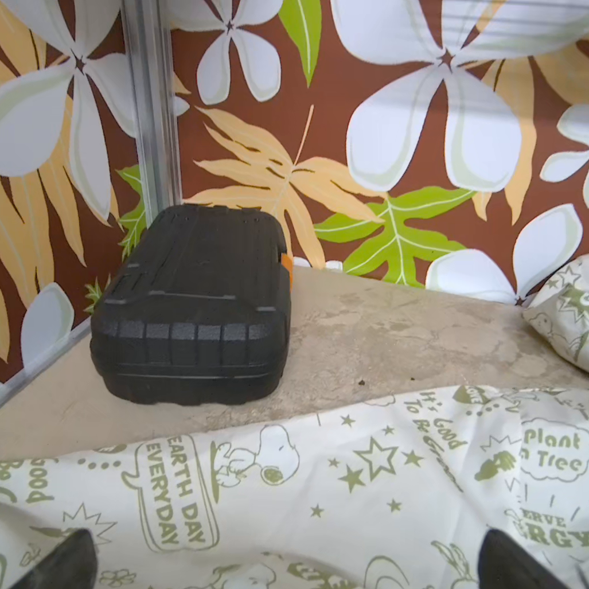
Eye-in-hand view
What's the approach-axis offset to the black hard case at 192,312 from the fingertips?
The forward offset of the black hard case from the gripper's fingertips along the gripper's pointing direction is 7.0 in.

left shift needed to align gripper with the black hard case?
yes

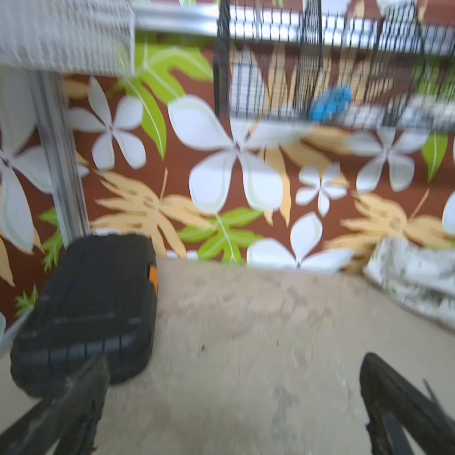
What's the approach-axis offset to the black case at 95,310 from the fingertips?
The forward offset of the black case at 95,310 from the gripper's fingertips along the gripper's pointing direction is 6.5 in.

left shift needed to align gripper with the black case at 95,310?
yes

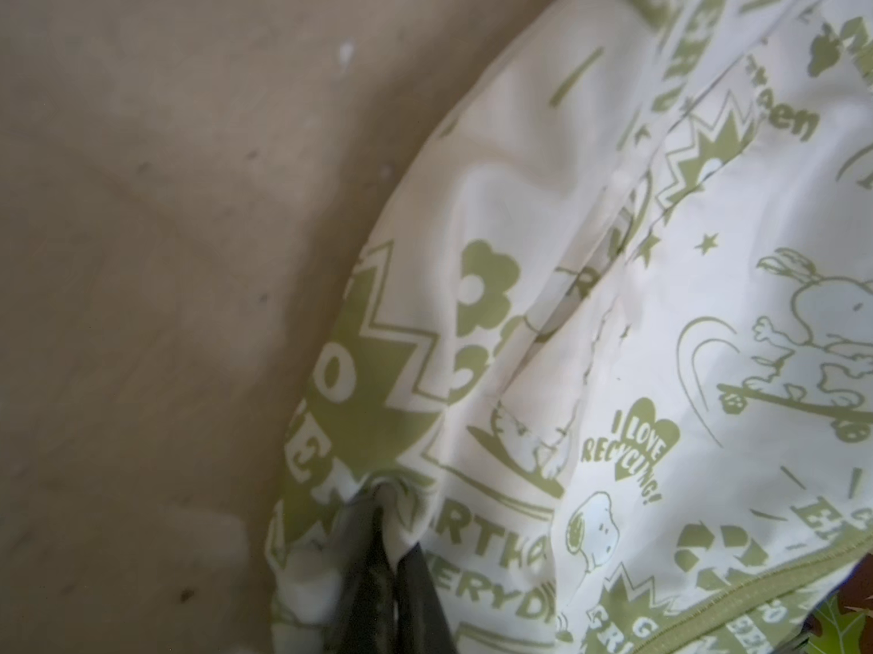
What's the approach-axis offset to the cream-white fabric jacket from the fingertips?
The forward offset of the cream-white fabric jacket from the gripper's fingertips along the gripper's pointing direction is 1.7 in.

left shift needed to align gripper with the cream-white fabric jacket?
no

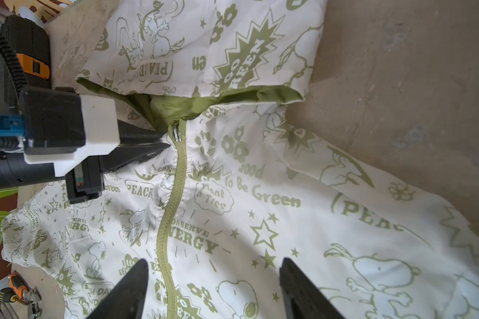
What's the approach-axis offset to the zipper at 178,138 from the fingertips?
The forward offset of the zipper at 178,138 from the gripper's fingertips along the gripper's pointing direction is 5.5 in.

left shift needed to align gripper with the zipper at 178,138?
yes

